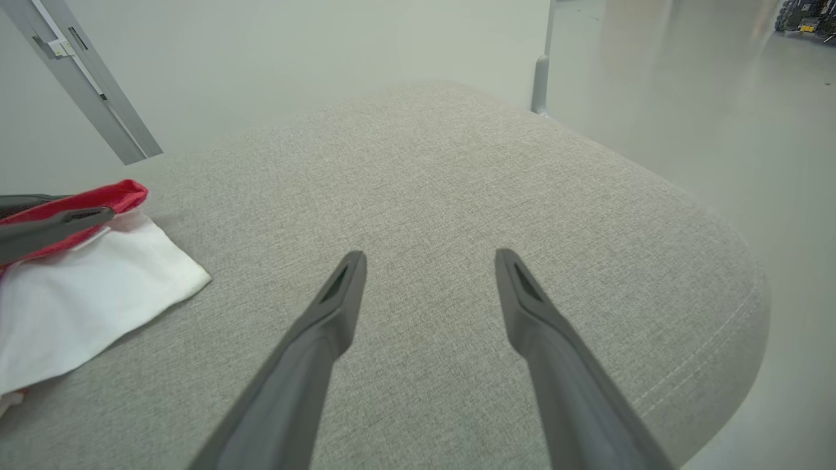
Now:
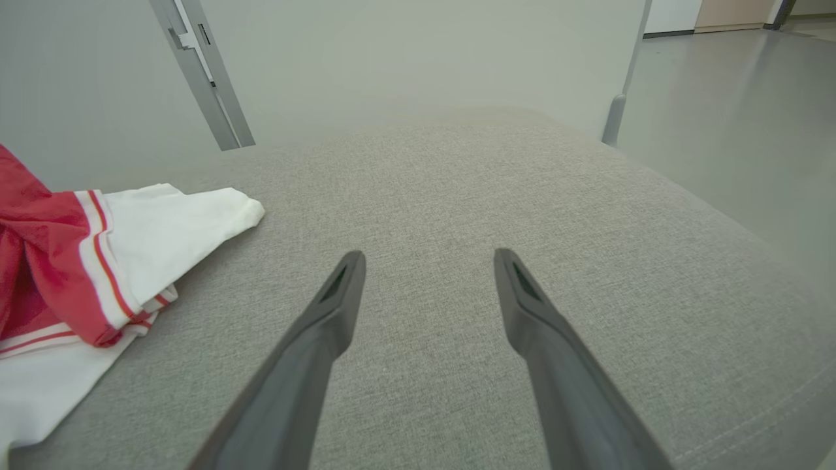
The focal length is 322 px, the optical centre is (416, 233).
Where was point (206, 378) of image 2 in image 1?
[90, 443]
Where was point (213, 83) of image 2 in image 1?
[103, 96]
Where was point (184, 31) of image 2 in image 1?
[53, 38]
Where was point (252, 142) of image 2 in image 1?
[159, 151]
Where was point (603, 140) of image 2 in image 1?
[533, 104]
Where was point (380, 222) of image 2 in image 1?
[285, 226]
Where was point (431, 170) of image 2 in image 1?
[342, 160]
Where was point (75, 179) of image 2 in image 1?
out of view
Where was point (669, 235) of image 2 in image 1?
[584, 195]
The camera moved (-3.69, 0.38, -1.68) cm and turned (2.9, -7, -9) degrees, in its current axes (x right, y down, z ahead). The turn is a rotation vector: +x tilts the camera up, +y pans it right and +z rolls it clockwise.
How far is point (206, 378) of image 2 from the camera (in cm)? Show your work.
In image 1: (90, 443)
Lens distortion: too large to triangulate
Estimated depth: about 17.6 cm
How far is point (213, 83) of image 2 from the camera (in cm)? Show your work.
In image 1: (103, 96)
Lens distortion: too large to triangulate
Estimated depth: about 63.7 cm
